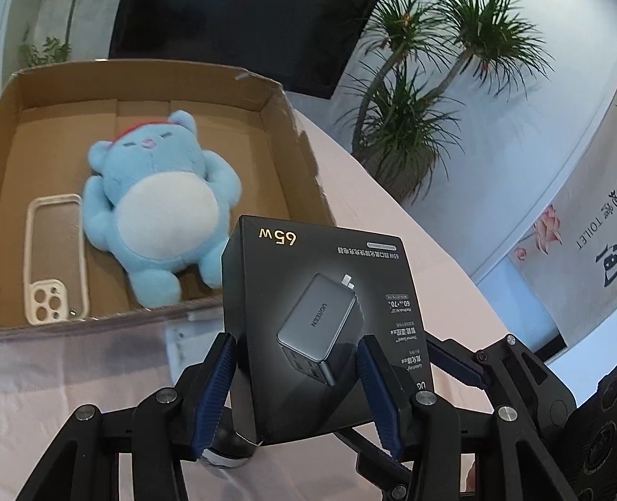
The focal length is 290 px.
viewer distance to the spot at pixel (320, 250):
0.149 m
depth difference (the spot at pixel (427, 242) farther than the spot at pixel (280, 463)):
0.468 m
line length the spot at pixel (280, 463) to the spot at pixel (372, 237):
0.263 m
